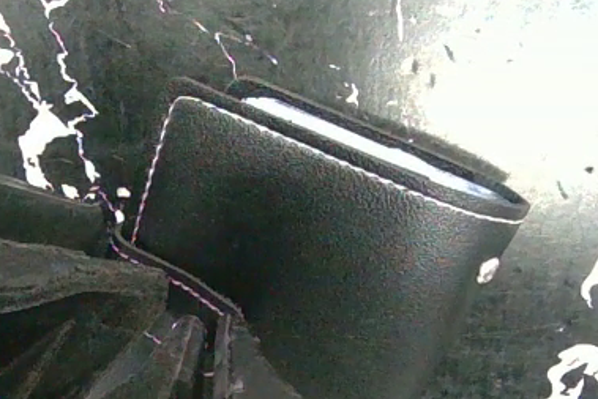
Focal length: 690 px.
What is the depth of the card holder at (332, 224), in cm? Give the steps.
Real span: about 7.5 cm
Edges: (150, 167), (460, 322)
Apparent span = sqrt((460 - 150)^2 + (322 - 167)^2) = 347 px
Depth = focal length * real span / apparent span = 690 * 7.5 / 347 = 14.9 cm
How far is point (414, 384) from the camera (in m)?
0.156
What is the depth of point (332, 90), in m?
0.151
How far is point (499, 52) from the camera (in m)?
0.143
